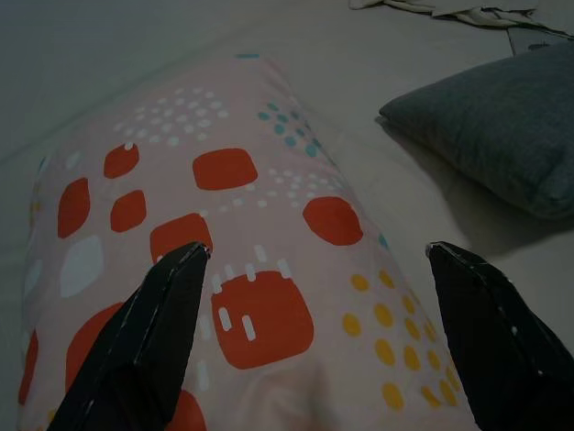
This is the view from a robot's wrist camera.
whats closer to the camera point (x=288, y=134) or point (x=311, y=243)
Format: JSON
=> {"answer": "point (x=311, y=243)"}
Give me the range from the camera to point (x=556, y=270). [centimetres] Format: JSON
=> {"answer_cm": 37.7}
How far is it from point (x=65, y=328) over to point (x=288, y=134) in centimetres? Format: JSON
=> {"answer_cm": 27.6}
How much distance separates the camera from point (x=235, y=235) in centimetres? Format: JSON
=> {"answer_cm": 31.1}
